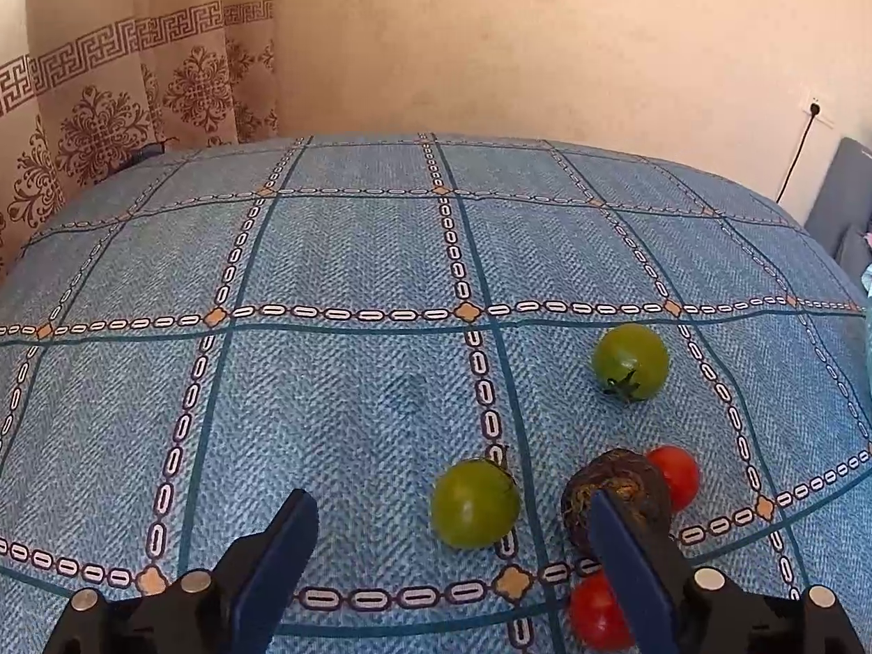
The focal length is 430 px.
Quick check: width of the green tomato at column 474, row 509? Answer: Roughly 1.1 in.
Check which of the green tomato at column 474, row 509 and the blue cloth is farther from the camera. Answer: I'd go with the blue cloth.
